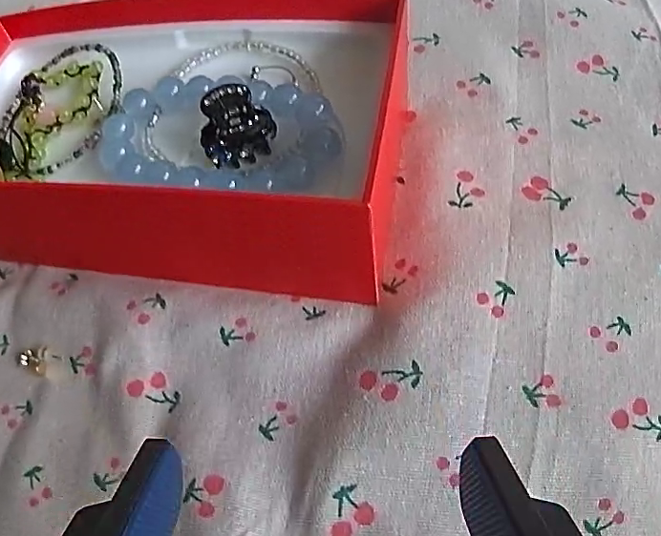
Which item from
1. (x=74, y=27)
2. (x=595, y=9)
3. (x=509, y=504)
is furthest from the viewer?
(x=595, y=9)

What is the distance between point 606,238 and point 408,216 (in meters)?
0.070

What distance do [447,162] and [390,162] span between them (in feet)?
0.121

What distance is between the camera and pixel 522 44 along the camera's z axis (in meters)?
0.233

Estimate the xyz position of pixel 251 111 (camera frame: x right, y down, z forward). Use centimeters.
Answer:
(-2.4, -4.7, 17.2)

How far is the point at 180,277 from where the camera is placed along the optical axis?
19.7 cm

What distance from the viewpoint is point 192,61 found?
20.4 centimetres

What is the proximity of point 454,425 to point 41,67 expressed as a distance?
211 mm

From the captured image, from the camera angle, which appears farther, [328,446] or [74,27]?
[74,27]

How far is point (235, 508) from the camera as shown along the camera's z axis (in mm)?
162

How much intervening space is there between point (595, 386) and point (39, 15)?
254 mm

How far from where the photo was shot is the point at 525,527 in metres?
0.081

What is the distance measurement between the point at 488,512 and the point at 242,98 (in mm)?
136

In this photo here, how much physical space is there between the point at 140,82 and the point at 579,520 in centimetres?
21.0

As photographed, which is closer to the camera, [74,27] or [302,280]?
[302,280]

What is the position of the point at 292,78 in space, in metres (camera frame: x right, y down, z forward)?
(-0.013, -0.065, 0.195)

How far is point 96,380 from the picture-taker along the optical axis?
188 millimetres

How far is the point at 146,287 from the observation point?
20.0 cm

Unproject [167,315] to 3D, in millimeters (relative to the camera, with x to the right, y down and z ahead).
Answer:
(-55, 16, 194)

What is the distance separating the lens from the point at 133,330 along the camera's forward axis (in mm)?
193

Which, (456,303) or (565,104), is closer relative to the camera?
(456,303)

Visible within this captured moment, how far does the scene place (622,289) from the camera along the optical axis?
17.7cm

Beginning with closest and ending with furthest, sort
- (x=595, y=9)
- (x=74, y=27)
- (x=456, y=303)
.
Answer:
(x=456, y=303) → (x=74, y=27) → (x=595, y=9)
